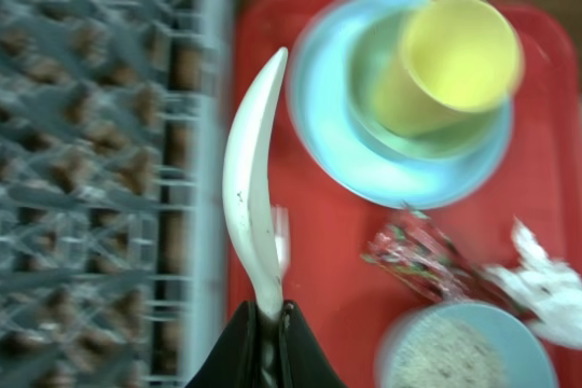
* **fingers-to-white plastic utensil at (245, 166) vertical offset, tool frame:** up: 3.9 centimeters
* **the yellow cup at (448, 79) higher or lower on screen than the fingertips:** higher
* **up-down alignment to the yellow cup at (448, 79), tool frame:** up: 4.2 centimeters
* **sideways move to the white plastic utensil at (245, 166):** left: 0.6 centimeters
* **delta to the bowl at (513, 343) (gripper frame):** right: 17.8 centimeters; down: 13.7 centimeters; forward: 11.0 centimeters
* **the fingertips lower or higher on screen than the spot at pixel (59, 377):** higher
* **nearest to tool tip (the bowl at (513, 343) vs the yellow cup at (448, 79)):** the yellow cup
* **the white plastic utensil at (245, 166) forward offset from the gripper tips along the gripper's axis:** 1.5 centimeters
